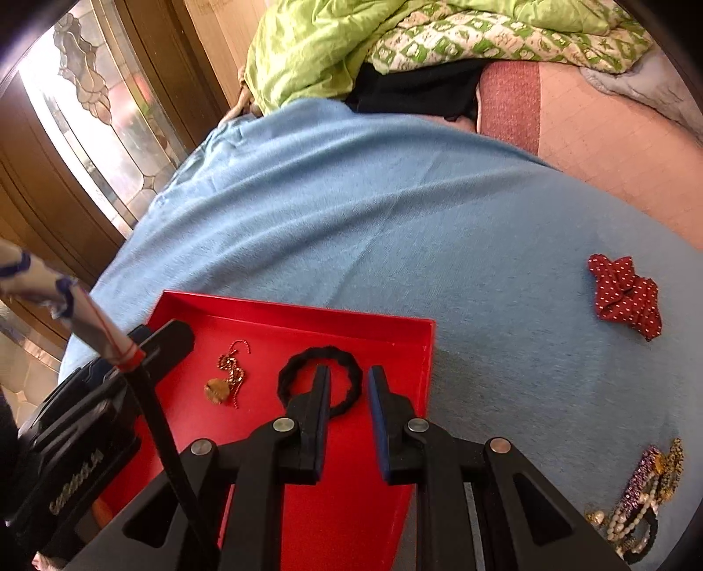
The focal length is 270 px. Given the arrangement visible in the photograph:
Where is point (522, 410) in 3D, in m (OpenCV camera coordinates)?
(0.118, 0.072, 0.143)

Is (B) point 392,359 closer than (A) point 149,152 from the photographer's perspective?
Yes

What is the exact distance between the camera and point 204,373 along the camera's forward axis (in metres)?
0.19

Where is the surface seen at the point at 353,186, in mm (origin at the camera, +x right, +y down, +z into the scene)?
(8, -132, 288)

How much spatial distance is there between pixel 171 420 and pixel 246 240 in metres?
0.18

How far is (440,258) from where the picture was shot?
8.65 inches

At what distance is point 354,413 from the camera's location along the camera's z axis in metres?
0.16

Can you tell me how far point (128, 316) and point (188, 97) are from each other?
0.85 metres

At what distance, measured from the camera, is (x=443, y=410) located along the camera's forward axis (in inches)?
6.17

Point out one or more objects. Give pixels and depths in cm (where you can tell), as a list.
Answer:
- light blue blanket [396,211]: 25.5 cm
- black braided hair ring [356,377]

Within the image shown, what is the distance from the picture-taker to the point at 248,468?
57 mm

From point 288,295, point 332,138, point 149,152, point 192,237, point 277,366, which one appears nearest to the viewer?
point 277,366

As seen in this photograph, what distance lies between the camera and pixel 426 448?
6.6cm

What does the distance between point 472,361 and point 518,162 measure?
1.015 ft

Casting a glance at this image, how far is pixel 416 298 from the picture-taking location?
20.4 cm

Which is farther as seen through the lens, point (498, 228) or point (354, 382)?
point (498, 228)

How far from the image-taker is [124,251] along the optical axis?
32.6cm

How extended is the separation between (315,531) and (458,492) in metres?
0.13
